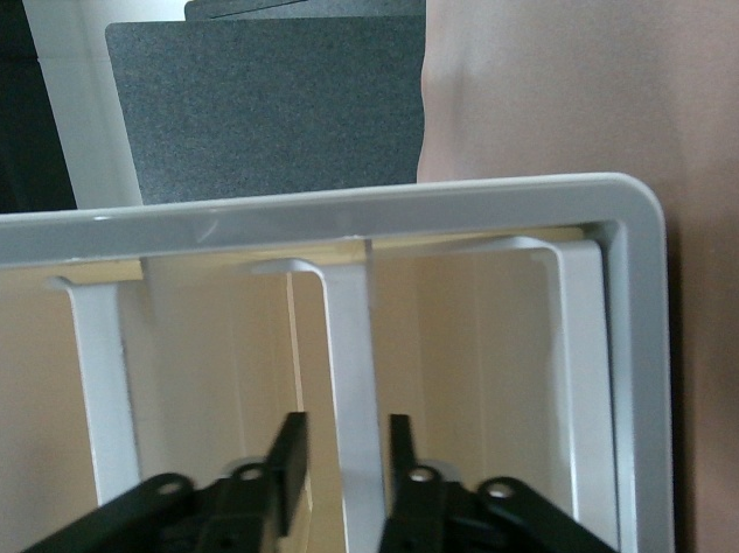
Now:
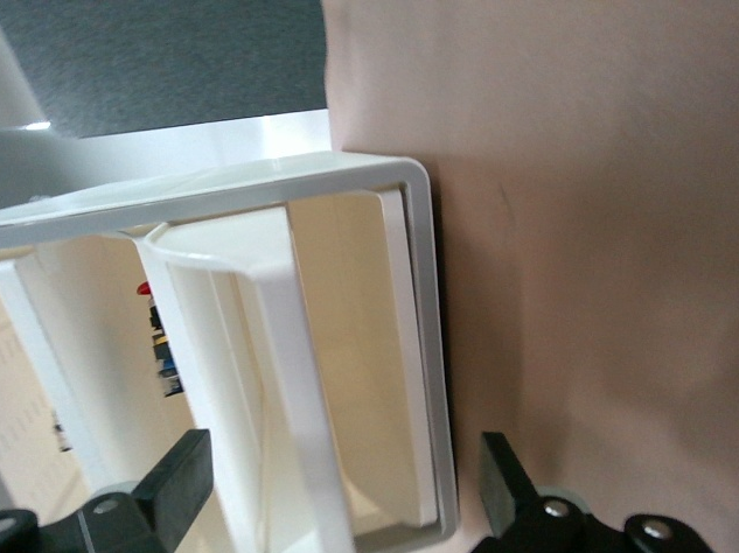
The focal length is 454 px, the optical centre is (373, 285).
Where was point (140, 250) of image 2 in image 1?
[78, 312]
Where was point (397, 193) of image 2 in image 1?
[592, 248]
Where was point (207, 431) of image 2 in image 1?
on the gripper
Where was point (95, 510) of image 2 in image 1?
on the gripper
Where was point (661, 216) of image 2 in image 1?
out of view
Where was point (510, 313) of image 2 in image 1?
out of view
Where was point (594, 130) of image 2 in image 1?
out of view
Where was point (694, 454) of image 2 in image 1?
out of view
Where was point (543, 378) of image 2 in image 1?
out of view
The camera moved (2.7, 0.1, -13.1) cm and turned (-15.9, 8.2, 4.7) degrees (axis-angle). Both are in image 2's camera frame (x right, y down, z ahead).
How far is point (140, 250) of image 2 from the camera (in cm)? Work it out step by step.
Match in image 1: (78, 312)
Lens distortion: small
With the camera's turn undone = (78, 312) rotated by (15.9, -8.2, -4.7) degrees = (-32, 211)
Parallax in x = -32 - 140 = -172 px
Pixels from centre = -32 - 373 = -405 px
Depth = (focal length * move right - pixels from centre * move ahead) / parallax = (454 * 2.7 - (-405) * (-13.1)) / (-172) = (1225.8 - 5305.5) / (-172) = -4079.7 / (-172) = 23.7 cm
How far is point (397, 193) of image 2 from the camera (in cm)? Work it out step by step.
Match in image 1: (592, 248)
Lens distortion: small
With the camera's turn undone = (592, 248) rotated by (15.9, -8.2, -4.7) degrees = (519, 105)
Parallax in x = 519 - 397 = 122 px
Pixels from centre = 519 - 373 = 146 px
Depth = (focal length * move right - pixels from centre * move ahead) / parallax = (454 * 2.7 - 146 * (-13.1)) / 122 = (1225.8 - (-1912.6)) / 122 = 3138.4 / 122 = 25.7 cm
